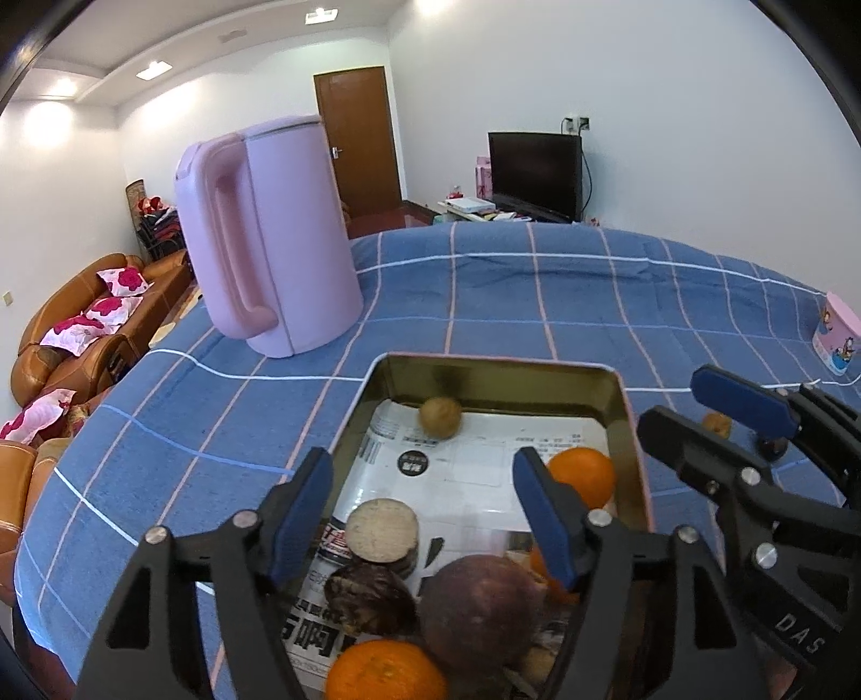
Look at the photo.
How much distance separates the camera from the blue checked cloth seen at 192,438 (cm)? 21.6 centimeters
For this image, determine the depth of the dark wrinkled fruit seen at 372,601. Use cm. 10.2 centimeters
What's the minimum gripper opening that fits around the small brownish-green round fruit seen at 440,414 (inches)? 1.0 inches
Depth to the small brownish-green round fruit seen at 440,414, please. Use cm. 19.0 centimeters
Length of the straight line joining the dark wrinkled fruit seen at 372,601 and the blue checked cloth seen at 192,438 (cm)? 20.4 centimeters
